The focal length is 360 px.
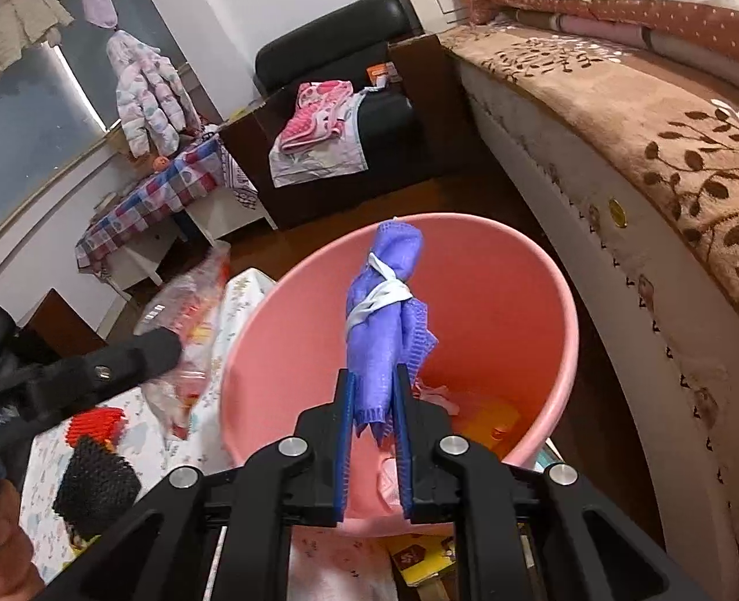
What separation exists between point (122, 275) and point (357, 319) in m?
2.30

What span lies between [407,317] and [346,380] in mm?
40

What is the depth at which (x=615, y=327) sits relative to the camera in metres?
0.47

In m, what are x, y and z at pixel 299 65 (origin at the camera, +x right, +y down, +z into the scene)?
(-0.346, -1.139, 1.451)

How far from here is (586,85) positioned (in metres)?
0.38

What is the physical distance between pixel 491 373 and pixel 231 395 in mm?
229

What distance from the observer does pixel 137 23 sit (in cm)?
132.0

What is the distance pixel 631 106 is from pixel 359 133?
1037 millimetres

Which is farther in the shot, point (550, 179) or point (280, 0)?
point (280, 0)

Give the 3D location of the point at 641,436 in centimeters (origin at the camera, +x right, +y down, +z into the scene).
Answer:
(41.4, 21.3, 40.1)

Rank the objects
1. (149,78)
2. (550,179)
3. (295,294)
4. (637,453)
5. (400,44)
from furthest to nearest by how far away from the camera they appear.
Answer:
(149,78) → (400,44) → (550,179) → (637,453) → (295,294)

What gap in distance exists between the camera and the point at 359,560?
0.22m

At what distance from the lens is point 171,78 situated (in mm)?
1375

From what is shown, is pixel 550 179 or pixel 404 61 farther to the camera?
pixel 404 61

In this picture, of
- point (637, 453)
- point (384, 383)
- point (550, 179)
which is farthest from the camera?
point (550, 179)

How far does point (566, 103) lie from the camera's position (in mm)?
387

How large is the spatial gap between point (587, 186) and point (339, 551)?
53.2 cm

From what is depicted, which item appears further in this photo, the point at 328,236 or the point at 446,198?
the point at 328,236

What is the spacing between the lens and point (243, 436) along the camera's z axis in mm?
201

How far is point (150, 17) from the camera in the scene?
1.31m

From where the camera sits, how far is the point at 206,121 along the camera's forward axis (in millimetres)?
1777

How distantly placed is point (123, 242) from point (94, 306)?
1.710 feet

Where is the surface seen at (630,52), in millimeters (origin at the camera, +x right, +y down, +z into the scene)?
(468, -435, 389)
